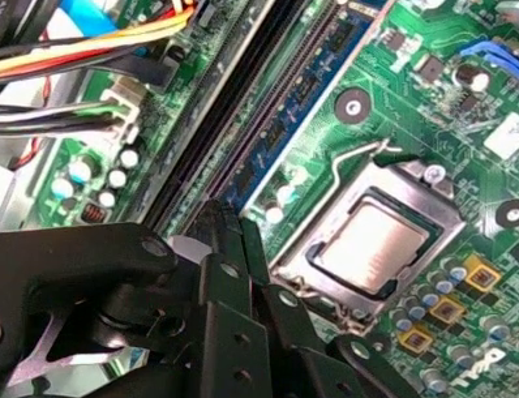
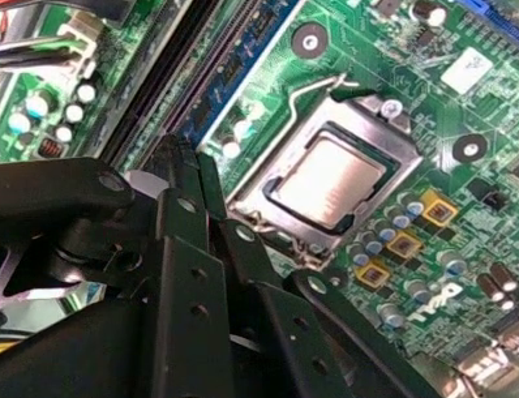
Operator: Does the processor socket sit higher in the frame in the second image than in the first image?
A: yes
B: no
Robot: A
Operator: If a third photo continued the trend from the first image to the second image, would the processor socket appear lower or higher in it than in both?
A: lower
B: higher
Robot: B
